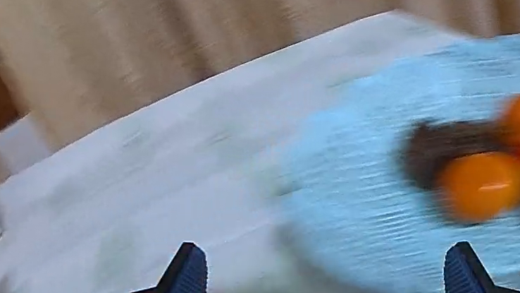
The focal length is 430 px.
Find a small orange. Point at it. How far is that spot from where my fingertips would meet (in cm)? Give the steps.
Where the fingertips would meet: pixel (325, 261), depth ~ 12.9 cm
Small orange: pixel (480, 185), depth ~ 20.9 cm
Ahead = object depth - fingertip depth = 20.9 - 12.9 = 8.0 cm
Right of the fingertips ~ 8.0 cm
Down from the fingertips ~ -1.4 cm
Distance = sqrt(ahead**2 + right**2 + down**2) = sqrt(8.0**2 + 8.0**2 + (-1.4)**2) = 11.4 cm
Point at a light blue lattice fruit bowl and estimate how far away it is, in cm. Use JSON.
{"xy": [363, 224], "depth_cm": 23.1}
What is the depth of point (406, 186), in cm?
26.2
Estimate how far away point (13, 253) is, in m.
0.373
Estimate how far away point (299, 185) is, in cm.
22.4
